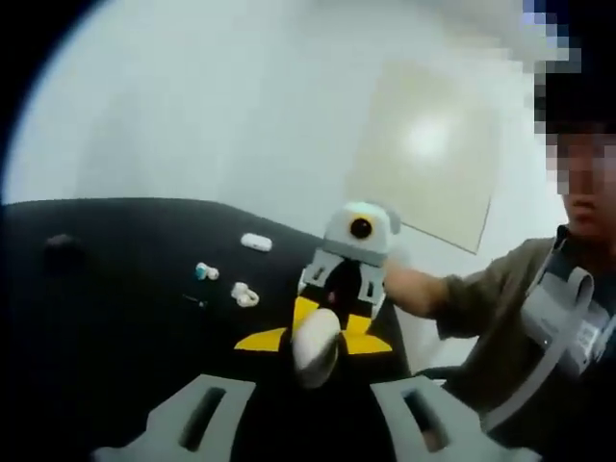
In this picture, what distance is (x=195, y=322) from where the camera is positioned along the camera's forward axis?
133 mm

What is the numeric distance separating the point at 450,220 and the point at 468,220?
0.079 m

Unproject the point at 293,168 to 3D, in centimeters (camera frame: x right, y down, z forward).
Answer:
(-7.8, -24.5, 69.5)

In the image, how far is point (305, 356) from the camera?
3.87 inches

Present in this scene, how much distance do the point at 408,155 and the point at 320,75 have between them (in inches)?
17.91

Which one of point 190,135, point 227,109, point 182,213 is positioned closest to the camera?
point 182,213

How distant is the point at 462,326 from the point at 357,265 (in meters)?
0.246

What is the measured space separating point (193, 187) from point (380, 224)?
67.5cm

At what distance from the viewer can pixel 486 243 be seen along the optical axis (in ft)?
1.899

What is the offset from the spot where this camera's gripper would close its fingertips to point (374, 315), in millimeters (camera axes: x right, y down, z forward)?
(59, 23, 53)

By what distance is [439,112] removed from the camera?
53.6 cm

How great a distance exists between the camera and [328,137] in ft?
2.131

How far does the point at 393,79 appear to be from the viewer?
550 millimetres

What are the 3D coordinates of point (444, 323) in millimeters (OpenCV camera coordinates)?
(238, 159, 296)

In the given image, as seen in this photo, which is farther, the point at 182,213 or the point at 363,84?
the point at 363,84

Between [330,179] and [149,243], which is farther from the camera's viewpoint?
[330,179]

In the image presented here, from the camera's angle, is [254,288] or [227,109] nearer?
[254,288]

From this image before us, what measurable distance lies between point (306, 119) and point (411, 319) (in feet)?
2.723

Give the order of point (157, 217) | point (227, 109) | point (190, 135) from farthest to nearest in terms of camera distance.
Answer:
point (227, 109), point (190, 135), point (157, 217)

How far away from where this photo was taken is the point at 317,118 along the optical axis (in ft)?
2.114

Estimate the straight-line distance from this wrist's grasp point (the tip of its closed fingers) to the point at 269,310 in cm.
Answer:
8.4

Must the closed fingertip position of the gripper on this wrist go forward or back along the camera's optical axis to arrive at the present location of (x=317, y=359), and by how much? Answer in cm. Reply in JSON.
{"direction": "back", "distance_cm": 2.6}

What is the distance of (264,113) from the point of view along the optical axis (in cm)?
67.5

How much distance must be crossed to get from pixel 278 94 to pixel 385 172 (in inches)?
20.22

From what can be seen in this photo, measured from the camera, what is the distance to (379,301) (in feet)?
0.622

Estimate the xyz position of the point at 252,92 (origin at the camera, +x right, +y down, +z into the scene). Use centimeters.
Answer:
(-24.9, -58.0, 63.6)

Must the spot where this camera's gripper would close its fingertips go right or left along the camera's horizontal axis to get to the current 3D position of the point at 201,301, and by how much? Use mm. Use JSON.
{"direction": "left", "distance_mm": 103}
